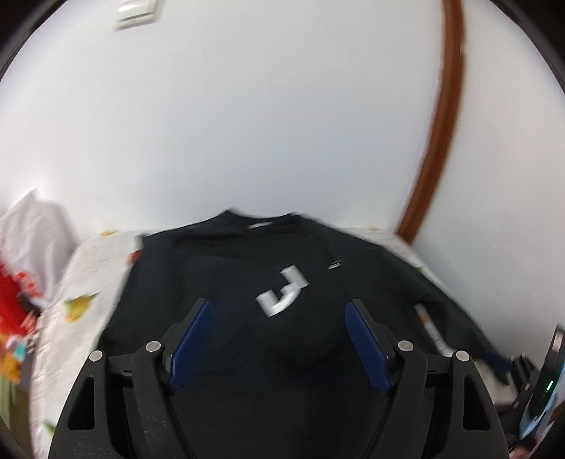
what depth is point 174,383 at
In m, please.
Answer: 0.061 m
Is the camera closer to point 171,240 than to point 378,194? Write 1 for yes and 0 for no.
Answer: 1
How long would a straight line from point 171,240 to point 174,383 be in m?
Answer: 0.362 m
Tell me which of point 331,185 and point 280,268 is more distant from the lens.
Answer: point 331,185
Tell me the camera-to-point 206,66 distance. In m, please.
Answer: 0.268 m
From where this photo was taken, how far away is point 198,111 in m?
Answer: 0.319 m
